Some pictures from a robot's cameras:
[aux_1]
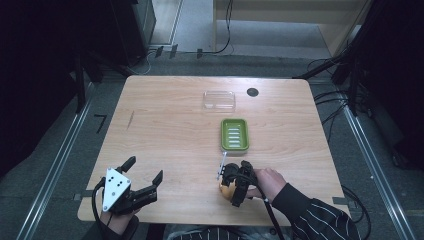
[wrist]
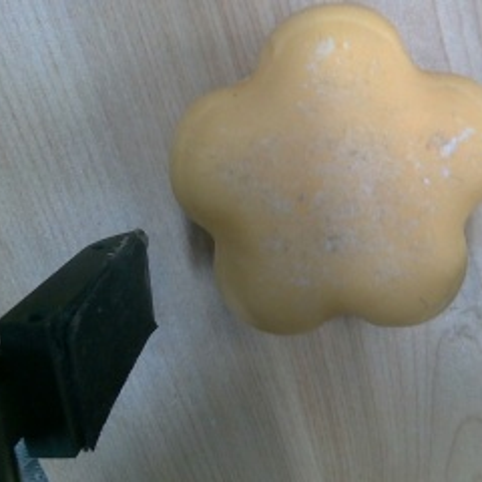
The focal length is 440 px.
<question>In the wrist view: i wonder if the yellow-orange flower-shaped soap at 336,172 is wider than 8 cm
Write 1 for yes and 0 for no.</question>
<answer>0</answer>
